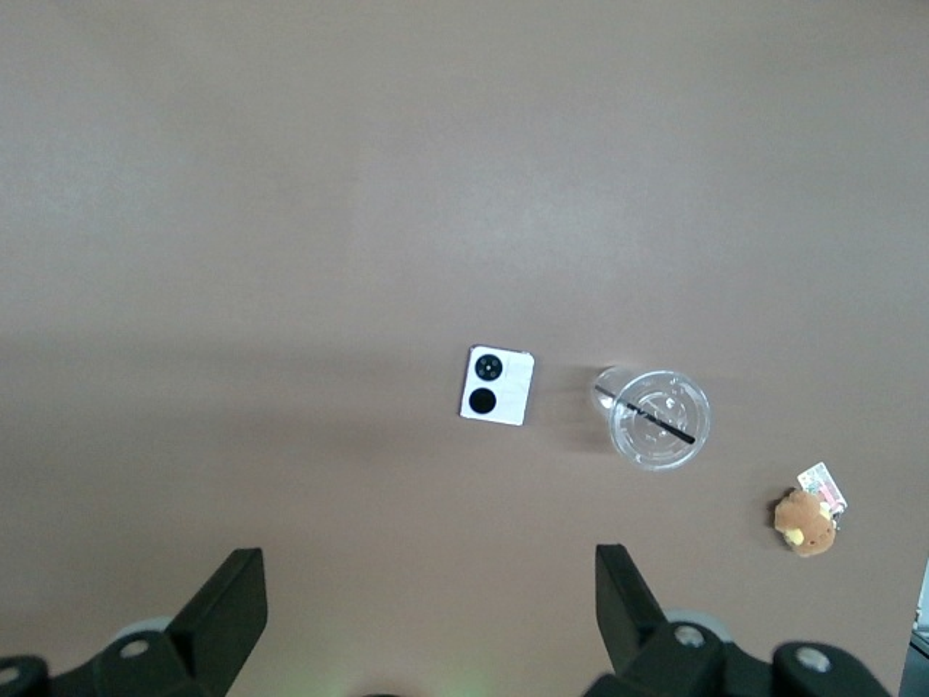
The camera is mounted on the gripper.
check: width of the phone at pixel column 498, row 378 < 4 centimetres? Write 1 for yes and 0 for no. 0
